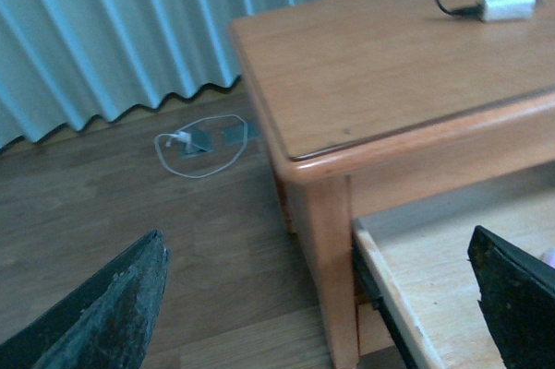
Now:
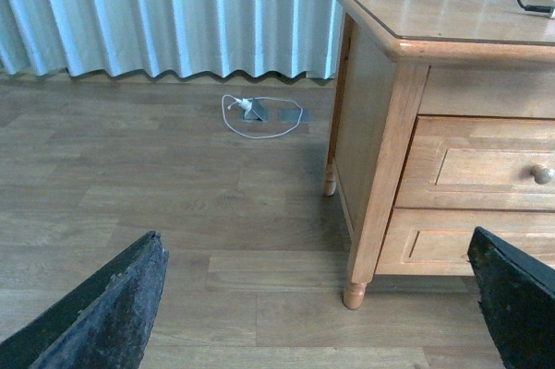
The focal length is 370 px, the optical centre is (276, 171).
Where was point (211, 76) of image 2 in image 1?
[141, 108]
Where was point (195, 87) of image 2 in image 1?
[128, 126]
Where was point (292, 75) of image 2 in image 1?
[226, 84]
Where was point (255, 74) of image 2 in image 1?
[187, 94]
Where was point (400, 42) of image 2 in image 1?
[297, 166]
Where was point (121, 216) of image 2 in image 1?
hidden
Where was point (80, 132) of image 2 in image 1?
[11, 226]
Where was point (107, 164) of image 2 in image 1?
[47, 262]
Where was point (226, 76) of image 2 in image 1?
[157, 105]
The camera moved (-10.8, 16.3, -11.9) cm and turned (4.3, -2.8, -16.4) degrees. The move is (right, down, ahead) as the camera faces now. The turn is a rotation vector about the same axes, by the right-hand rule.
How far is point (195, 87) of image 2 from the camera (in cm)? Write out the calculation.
Match in image 1: (128, 126)
Lens distortion: small
Corrected for the turn = (128, 126) rotated by (-4.3, 2.8, 16.4) degrees = (164, 118)
Disparity in x = 164 − 195 = -31 px
Pixels from centre = 164 − 276 = -112 px
Depth = (focal length × move right − pixels from centre × move ahead) / disparity = (370 × (-10.8) − (-112) × (-11.9)) / (-31) = (-3996 − 1332.8) / (-31) = -5328.8 / (-31) = 171.9 cm
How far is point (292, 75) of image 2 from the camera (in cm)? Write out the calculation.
Match in image 1: (226, 84)
Lens distortion: small
Corrected for the turn = (226, 84) rotated by (-4.3, 2.8, 16.4) degrees = (267, 105)
Disparity in y = 105 − 75 = 30 px
Pixels from centre = 105 − 171 = -66 px
Depth = (focal length × move down − pixels from centre × move ahead) / disparity = (370 × 16.3 − (-66) × (-11.9)) / 30 = (6031 − 785.4) / 30 = 5245.6 / 30 = 174.9 cm
